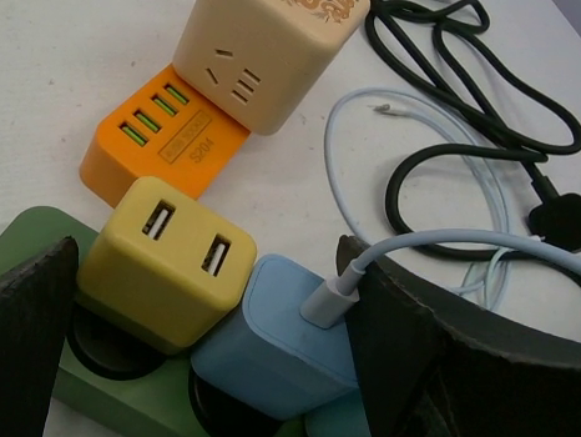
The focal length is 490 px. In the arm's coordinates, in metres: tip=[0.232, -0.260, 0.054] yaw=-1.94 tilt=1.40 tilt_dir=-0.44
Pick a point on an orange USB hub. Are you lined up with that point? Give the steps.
Orange USB hub: pixel (167, 132)
Spot straight below the gripper: (210, 251)
Error right in the picture ≈ -0.009 m
Error up in the picture ≈ 0.061 m
Picture right, in the arm's axes = (cos(yaw), sin(yaw)) = (cos(-1.94), sin(-1.94)) = (-0.361, -0.933)
Picture up, in the arm's axes = (-sin(yaw), cos(yaw)) = (0.933, -0.361)
Move = error right × picture right + error up × picture up = -0.009 × (-0.361, -0.933) + 0.061 × (0.933, -0.361) = (0.060, -0.014) m
New position = tip + move = (0.232, -0.260) + (0.060, -0.014) = (0.292, -0.274) m
Length of the move = √(0.060² + (-0.014)²) = 0.062 m
Lined up (within 0.02 m)? 0.062 ≥ 0.02, so no
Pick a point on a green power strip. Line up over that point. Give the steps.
Green power strip: pixel (147, 410)
Spot straight below the gripper: (210, 251)
Error right in the picture ≈ -0.008 m
Error up in the picture ≈ -0.042 m
Picture right, in the arm's axes = (cos(yaw), sin(yaw)) = (cos(-1.94), sin(-1.94)) = (-0.361, -0.933)
Picture up, in the arm's axes = (-sin(yaw), cos(yaw)) = (0.933, -0.361)
Move = error right × picture right + error up × picture up = -0.008 × (-0.361, -0.933) + (-0.042) × (0.933, -0.361) = (-0.036, 0.023) m
New position = tip + move = (0.232, -0.260) + (-0.036, 0.023) = (0.196, -0.237) m
Length of the move = √((-0.036)² + 0.023²) = 0.043 m
Already lined up (within 0.02 m)? 0.043 ≥ 0.02, so no
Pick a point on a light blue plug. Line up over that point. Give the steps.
Light blue plug: pixel (283, 366)
Spot straight below the gripper: (210, 251)
Error right in the picture ≈ 0.018 m
Error up in the picture ≈ -0.034 m
Picture right, in the arm's axes = (cos(yaw), sin(yaw)) = (cos(-1.94), sin(-1.94)) = (-0.361, -0.933)
Picture up, in the arm's axes = (-sin(yaw), cos(yaw)) = (0.933, -0.361)
Move = error right × picture right + error up × picture up = 0.018 × (-0.361, -0.933) + (-0.034) × (0.933, -0.361) = (-0.038, -0.005) m
New position = tip + move = (0.232, -0.260) + (-0.038, -0.005) = (0.194, -0.265) m
Length of the move = √((-0.038)² + (-0.005)²) = 0.038 m
Already lined up (within 0.02 m)? 0.038 ≥ 0.02, so no
